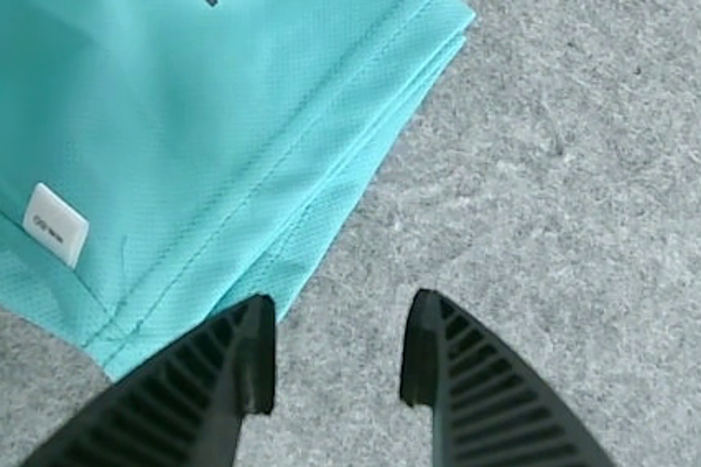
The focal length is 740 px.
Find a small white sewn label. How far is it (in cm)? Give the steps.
Pixel: (55, 222)
Opposite edges: (30, 203), (83, 247)
Apparent size = sqrt((83 - 30)^2 + (247 - 203)^2) = 69 px
Physical size: about 1.6 cm
Distance = focal length * physical size / apparent size = 740 * 1.6 / 69 = 17.2 cm
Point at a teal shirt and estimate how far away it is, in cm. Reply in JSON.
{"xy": [132, 61], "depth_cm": 19.3}
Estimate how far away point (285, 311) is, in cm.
20.1
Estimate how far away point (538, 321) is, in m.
0.232
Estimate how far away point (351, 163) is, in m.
0.212
